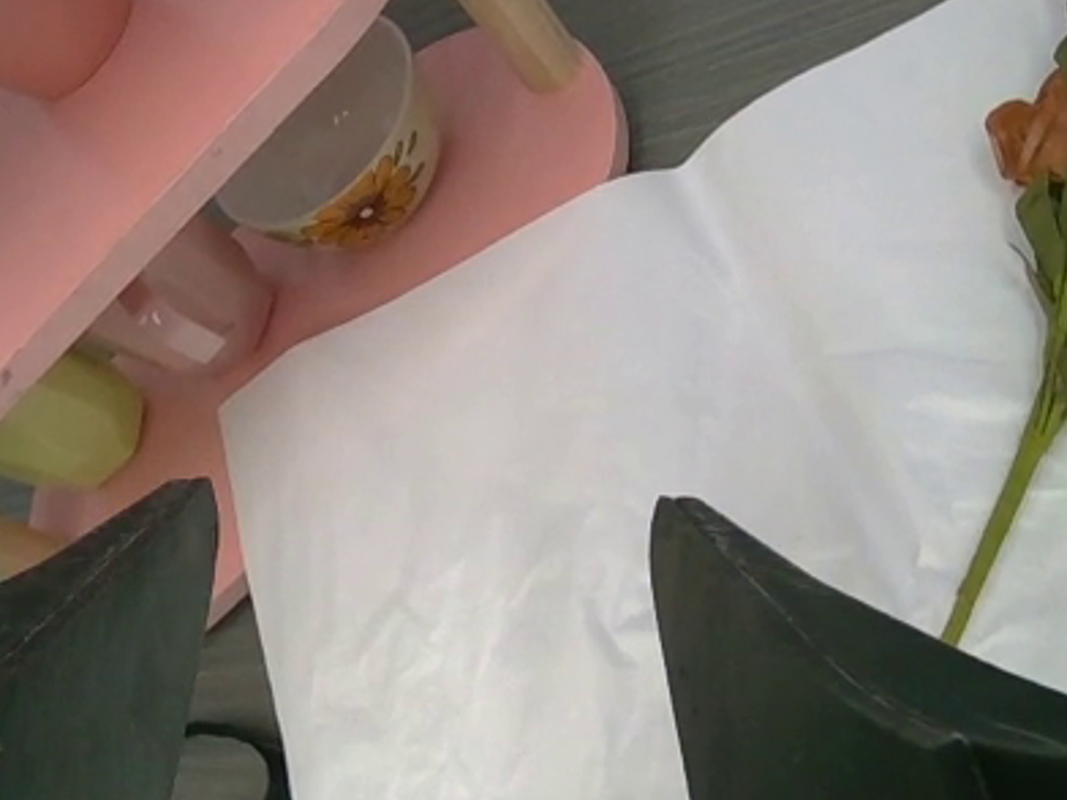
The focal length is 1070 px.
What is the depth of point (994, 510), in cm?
35.3
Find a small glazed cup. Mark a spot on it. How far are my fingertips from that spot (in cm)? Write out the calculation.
Where the fingertips would meet: at (427, 519), depth: about 14.9 cm
Small glazed cup: at (344, 172), depth: about 45.5 cm
Forward = object depth - fingertip depth = 45.5 - 14.9 = 30.6 cm
Right of the fingertips: about -4.1 cm
Down from the fingertips: about -11.1 cm
Straight-line distance = sqrt(forward^2 + right^2 + down^2) = sqrt(30.6^2 + (-4.1)^2 + (-11.1)^2) = 32.8 cm
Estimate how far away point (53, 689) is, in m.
0.091
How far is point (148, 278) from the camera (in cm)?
44.2
